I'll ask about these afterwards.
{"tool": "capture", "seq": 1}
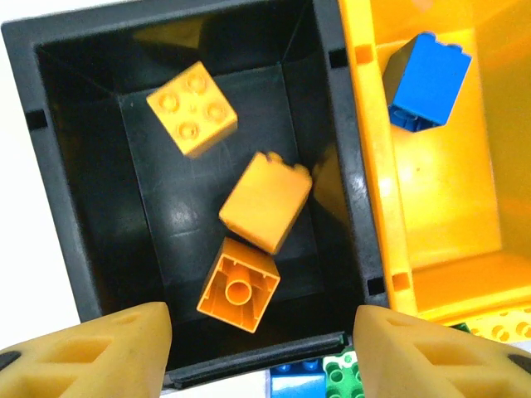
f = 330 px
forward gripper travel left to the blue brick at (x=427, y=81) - 11 centimeters.
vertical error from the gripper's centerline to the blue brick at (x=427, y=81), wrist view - 5 centimeters up.
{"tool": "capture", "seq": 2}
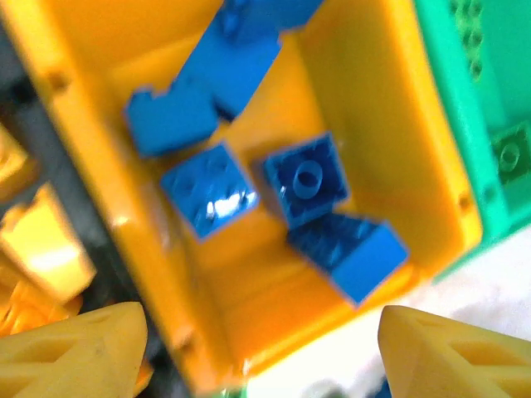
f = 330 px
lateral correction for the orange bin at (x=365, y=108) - Right.
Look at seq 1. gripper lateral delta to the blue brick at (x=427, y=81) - 8 centimeters right.
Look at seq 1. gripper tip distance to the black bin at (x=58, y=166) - 9 centimeters.
